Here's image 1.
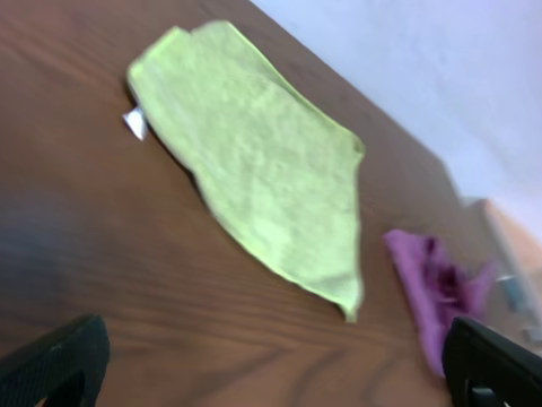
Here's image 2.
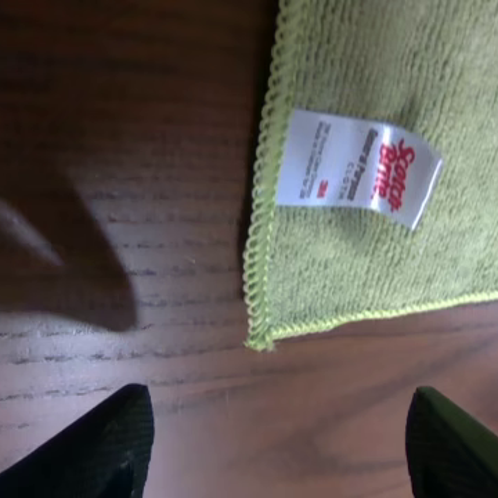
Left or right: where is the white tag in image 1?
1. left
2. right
1

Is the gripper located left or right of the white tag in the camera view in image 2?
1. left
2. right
1

